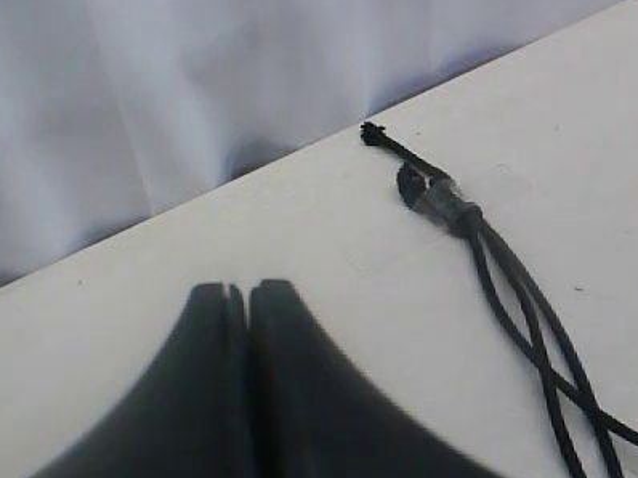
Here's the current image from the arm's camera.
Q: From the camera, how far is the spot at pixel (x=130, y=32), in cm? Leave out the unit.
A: 48
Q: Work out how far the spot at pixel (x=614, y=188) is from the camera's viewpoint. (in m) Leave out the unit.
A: 0.56
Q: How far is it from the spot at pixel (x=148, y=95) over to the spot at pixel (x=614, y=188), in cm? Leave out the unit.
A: 32
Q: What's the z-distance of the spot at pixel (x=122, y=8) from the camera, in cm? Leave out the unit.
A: 46
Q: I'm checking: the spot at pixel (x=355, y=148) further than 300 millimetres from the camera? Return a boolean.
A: true
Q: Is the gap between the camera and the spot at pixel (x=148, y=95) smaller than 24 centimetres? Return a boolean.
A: false
